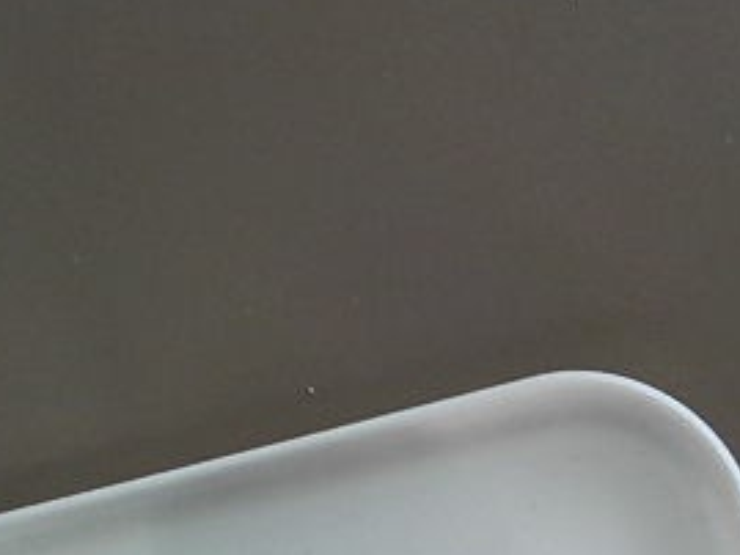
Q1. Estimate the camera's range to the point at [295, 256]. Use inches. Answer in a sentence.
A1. Relative to the camera, the point at [295, 256] sits at a depth of 11.0 inches.

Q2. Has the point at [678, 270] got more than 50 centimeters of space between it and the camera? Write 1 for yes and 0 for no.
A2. 0

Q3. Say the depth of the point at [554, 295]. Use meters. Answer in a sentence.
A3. The point at [554, 295] is at a depth of 0.263 meters.

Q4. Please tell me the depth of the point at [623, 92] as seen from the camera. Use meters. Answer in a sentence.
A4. The distance from the camera to the point at [623, 92] is 0.258 meters.

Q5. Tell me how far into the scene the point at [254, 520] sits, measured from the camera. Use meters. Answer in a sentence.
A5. Along the camera's viewing axis, the point at [254, 520] is 0.284 meters out.

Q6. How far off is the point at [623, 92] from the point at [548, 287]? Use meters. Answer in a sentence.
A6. The point at [548, 287] and the point at [623, 92] sit about 0.043 meters from each other.

